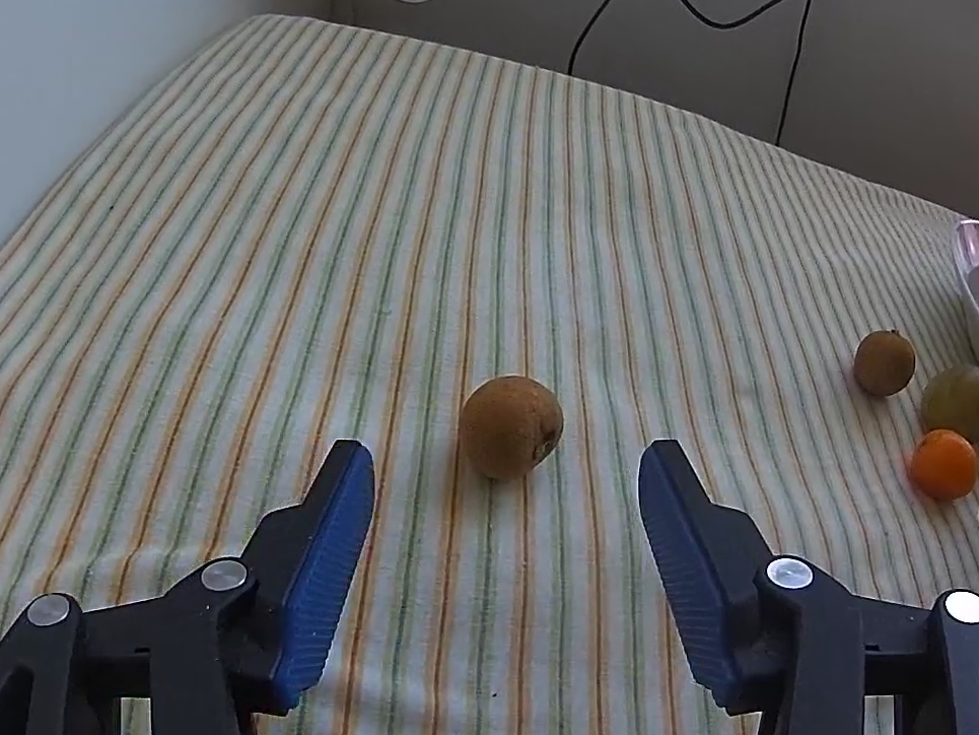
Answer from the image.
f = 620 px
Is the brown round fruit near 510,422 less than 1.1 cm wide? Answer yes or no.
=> no
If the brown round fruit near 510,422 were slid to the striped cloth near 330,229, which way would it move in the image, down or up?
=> up
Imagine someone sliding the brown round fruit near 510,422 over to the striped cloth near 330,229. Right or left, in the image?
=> left
